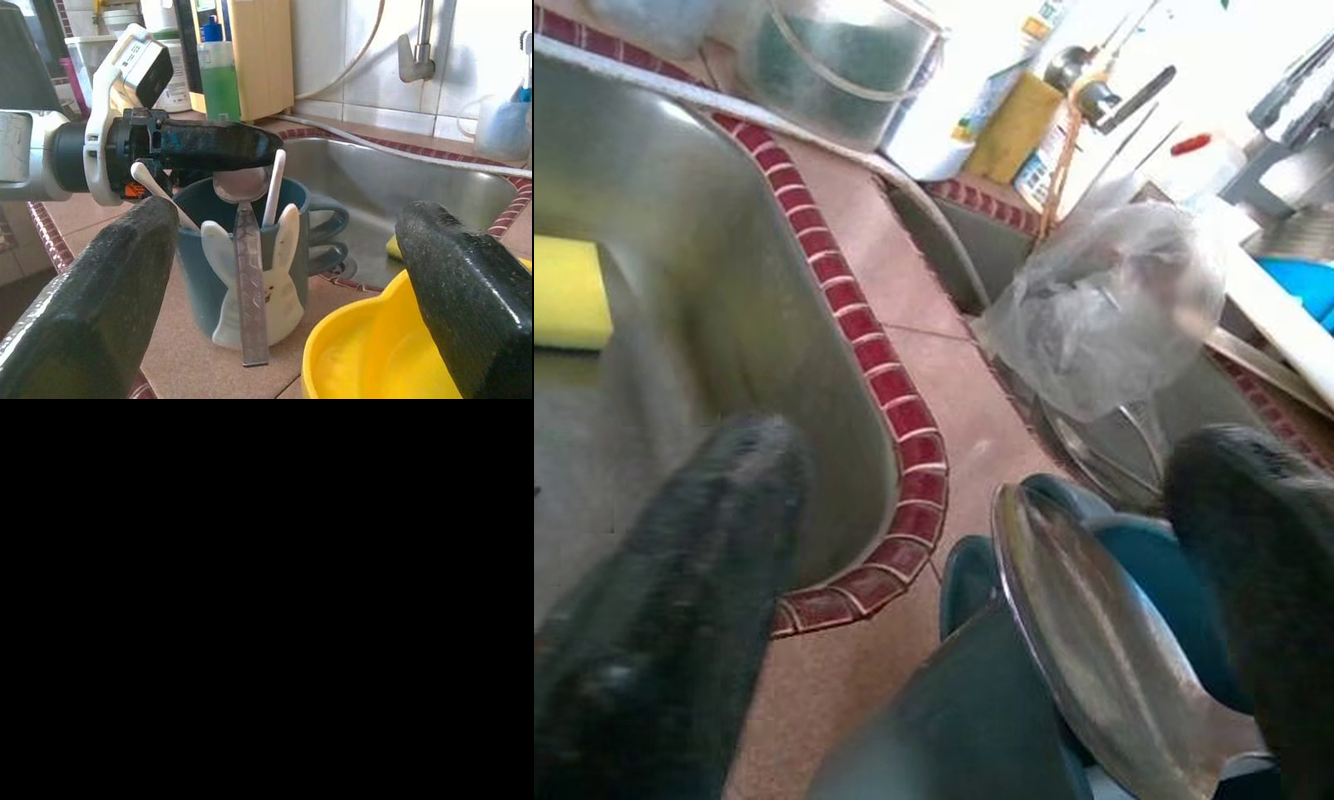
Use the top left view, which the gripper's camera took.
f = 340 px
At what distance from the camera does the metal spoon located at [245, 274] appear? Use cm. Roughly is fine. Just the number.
13
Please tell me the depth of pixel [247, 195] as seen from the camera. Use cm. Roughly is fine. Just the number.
20
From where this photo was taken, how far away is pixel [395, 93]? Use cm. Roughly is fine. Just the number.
60
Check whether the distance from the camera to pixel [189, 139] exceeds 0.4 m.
no
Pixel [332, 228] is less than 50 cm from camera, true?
yes
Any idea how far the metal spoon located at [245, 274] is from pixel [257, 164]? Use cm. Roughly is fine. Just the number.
9
